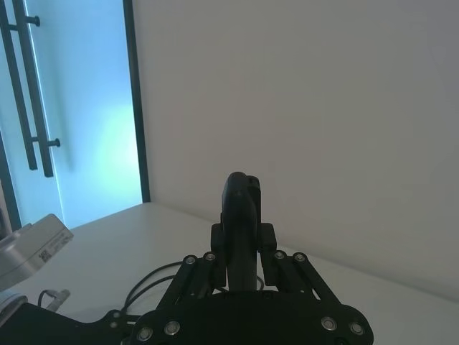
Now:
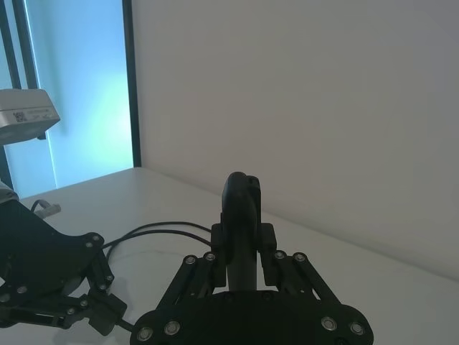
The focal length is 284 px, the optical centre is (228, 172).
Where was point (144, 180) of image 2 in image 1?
[154, 216]
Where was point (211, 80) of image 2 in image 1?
[219, 109]
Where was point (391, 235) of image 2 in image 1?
[430, 266]
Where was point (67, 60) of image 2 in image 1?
[73, 97]
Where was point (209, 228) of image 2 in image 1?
hidden
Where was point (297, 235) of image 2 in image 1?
[324, 271]
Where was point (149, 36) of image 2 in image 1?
[154, 69]
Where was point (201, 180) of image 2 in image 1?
[213, 212]
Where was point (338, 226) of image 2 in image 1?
[367, 257]
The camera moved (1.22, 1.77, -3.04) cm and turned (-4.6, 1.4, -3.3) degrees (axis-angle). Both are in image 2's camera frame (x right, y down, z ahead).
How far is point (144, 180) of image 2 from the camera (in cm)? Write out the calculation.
In image 1: (154, 216)
Lens distortion: small
Without the rotation = (154, 216) rotated by (4.6, -1.4, 3.3) degrees = (145, 189)
Parallax in y = 189 - 180 = 9 px, too small to triangulate
Depth ≈ 66.7 cm
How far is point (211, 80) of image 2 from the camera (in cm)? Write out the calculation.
In image 1: (219, 109)
Lens distortion: small
Without the rotation = (219, 109) rotated by (4.6, -1.4, 3.3) degrees = (216, 84)
Parallax in x = 216 - 211 = 5 px, too small to triangulate
Depth ≈ 58.6 cm
